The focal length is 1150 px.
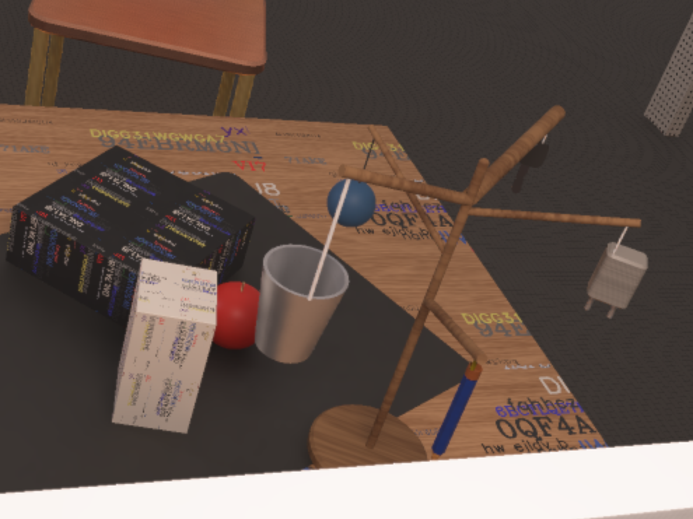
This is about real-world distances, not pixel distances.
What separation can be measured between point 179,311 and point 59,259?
217 mm

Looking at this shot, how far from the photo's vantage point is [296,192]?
1.40 metres

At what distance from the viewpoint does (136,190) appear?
1183mm

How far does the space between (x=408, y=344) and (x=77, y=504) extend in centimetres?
76.5

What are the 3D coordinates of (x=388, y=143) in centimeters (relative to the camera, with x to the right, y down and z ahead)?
(5.7, -15.7, 156.3)

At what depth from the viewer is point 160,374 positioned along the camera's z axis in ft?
3.20

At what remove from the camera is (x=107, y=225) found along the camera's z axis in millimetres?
1120

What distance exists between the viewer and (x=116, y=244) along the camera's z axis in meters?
1.10

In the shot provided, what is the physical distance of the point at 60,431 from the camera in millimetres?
980

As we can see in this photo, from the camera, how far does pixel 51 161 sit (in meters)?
1.31

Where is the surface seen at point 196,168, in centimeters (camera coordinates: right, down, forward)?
(-18.0, -10.9, 138.0)

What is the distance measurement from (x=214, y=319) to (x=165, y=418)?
0.382 feet

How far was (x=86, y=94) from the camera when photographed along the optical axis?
2777 mm

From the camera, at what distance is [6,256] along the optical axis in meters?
1.14

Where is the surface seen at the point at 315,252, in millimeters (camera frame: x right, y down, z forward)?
(-26, -6, 957)

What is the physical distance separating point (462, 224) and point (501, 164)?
0.209 feet
